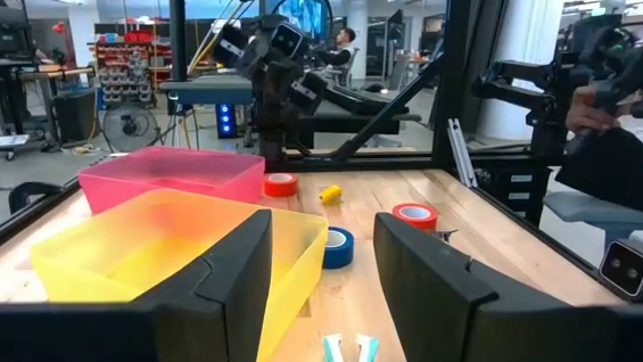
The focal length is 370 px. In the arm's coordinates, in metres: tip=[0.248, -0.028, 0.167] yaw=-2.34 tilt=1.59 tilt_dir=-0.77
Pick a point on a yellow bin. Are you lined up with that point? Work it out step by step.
Yellow bin: pixel (150, 253)
Going straight down, the gripper lands: below the picture
Gap right in the picture ≈ -0.190 m
Gap up in the picture ≈ 0.305 m
Picture right, in the arm's axes = (cos(yaw), sin(yaw)) = (cos(-2.34), sin(-2.34)) = (-0.696, -0.718)
Picture up, in the arm's axes = (-sin(yaw), cos(yaw)) = (0.718, -0.696)
Move = gap right × picture right + gap up × picture up = -0.190 × (-0.696, -0.718) + 0.305 × (0.718, -0.696) = (0.351, -0.076) m
New position = tip + move = (0.248, -0.028) + (0.351, -0.076) = (0.599, -0.104) m
Length of the move = √(0.351² + (-0.076)²) = 0.359 m
Lined up (within 0.02 m)? 0.359 ≥ 0.02, so no
